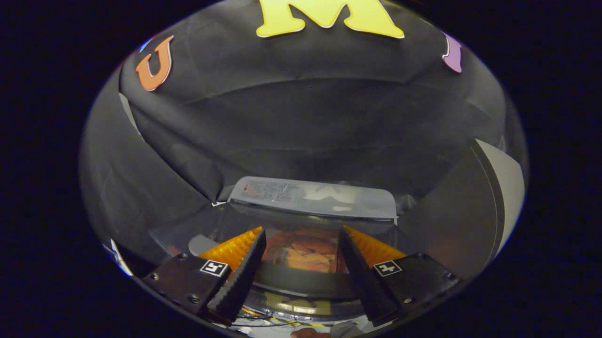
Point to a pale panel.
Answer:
(510, 188)

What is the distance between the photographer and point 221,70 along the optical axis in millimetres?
197
